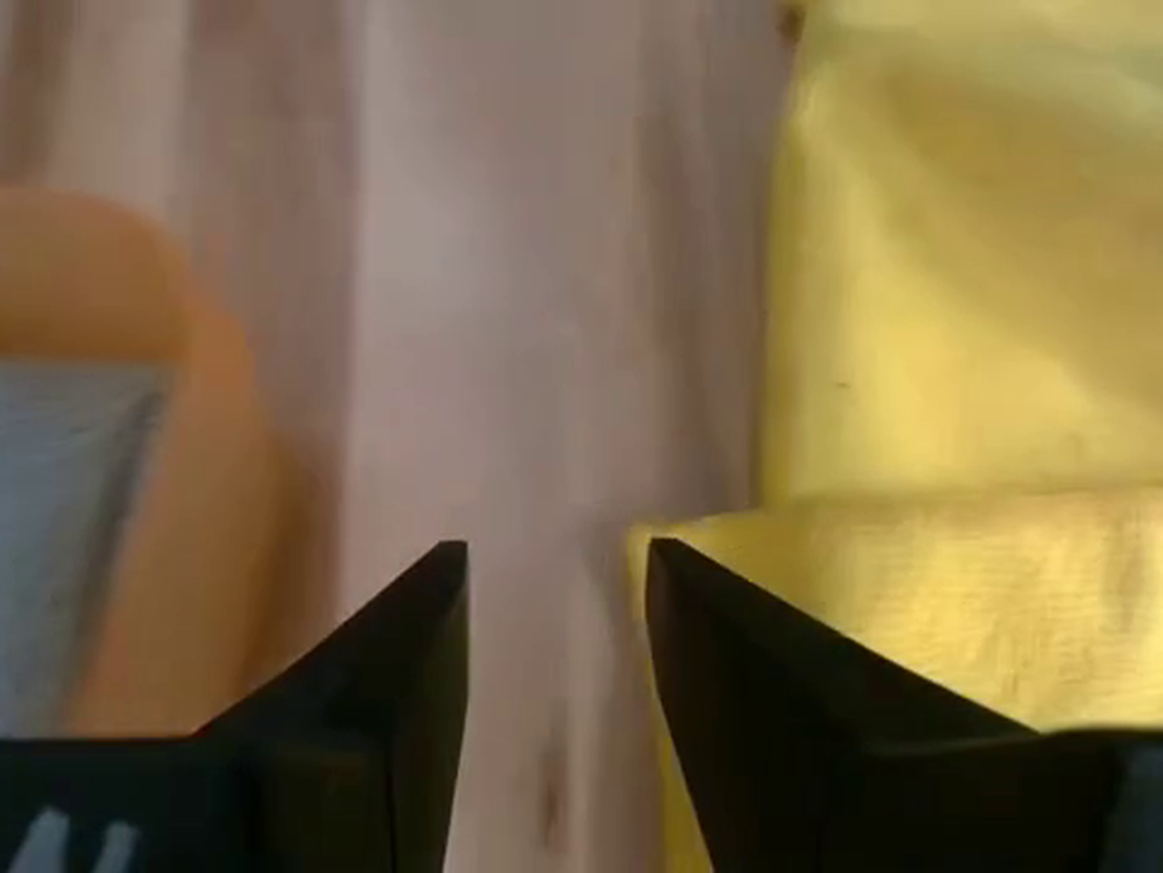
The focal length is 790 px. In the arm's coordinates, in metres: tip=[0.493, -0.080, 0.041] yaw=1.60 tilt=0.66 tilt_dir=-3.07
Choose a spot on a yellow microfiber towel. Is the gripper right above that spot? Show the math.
Yellow microfiber towel: at (1001, 522)
Where the gripper would land: (546, 606)
Error right in the picture: about 0.086 m
Error up in the picture: about 0.014 m
Picture right, in the arm's axes = (cos(yaw), sin(yaw)) = (cos(1.60), sin(1.60)) = (-0.029, 1.000)
Picture up, in the arm's axes = (-sin(yaw), cos(yaw)) = (-1.000, -0.029)
Move = error right * picture right + error up * picture up = 0.086 * (-0.029, 1.000) + 0.014 * (-1.000, -0.029) = (-0.016, 0.086) m
New position = tip + move = (0.493, -0.080) + (-0.016, 0.086) = (0.477, 0.006) m
Distance to move = sqrt((-0.016)^2 + 0.086^2) = 0.087 m
Lined up (within 0.02 m)? 0.087 >= 0.02, so no
